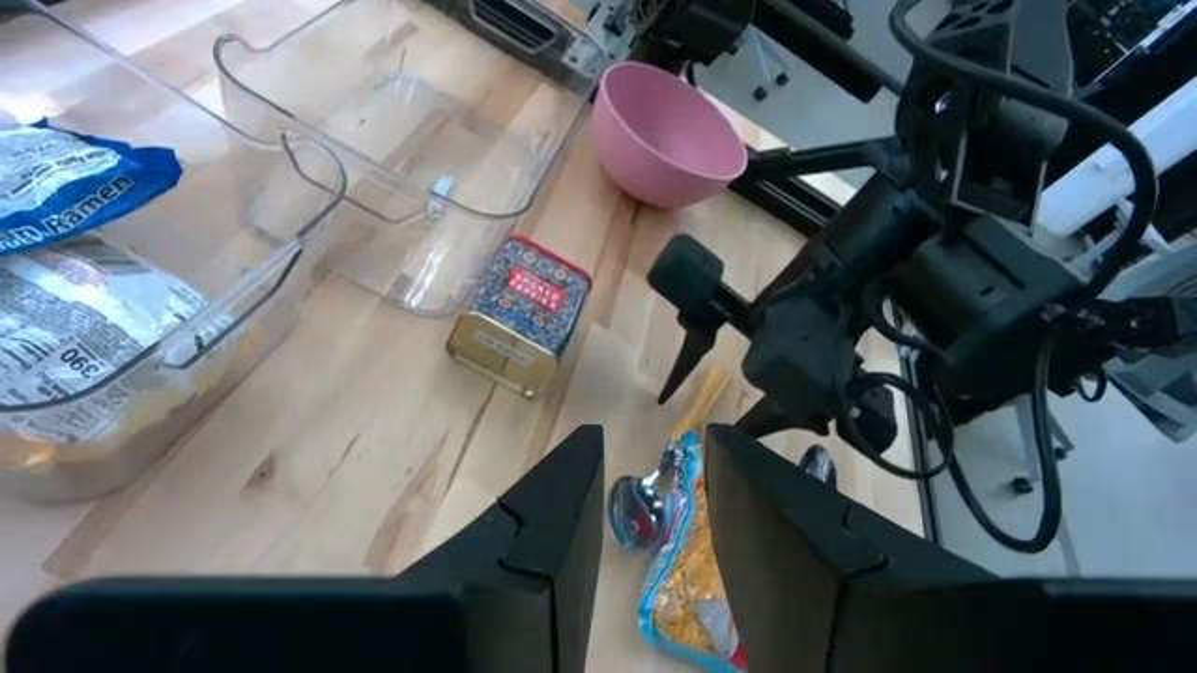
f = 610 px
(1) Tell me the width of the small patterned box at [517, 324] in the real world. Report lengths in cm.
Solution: roughly 6.2 cm
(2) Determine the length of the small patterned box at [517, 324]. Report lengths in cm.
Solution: Maybe 8.9 cm.
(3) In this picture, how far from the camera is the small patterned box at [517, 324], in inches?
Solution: Looks like 14.0 in.
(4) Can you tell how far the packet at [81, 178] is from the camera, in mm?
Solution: The camera is 260 mm from the packet at [81, 178].
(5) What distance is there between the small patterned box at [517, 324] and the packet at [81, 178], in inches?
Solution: 8.2 in
